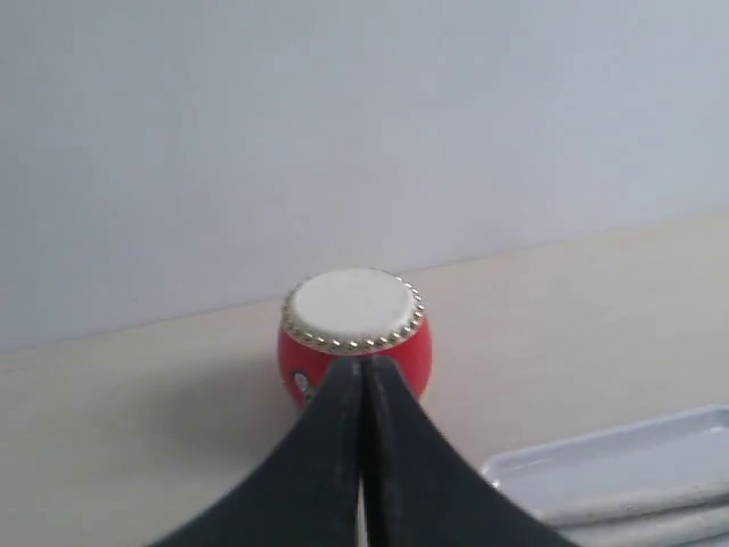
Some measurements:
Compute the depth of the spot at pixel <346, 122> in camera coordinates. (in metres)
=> 0.599 metres
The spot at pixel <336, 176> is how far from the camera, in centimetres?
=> 62.5 centimetres
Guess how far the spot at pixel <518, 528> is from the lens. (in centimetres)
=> 6.2 centimetres
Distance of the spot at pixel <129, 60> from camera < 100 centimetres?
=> Yep
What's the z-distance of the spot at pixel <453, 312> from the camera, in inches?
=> 25.0 inches
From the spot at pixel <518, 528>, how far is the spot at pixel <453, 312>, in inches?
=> 22.9 inches
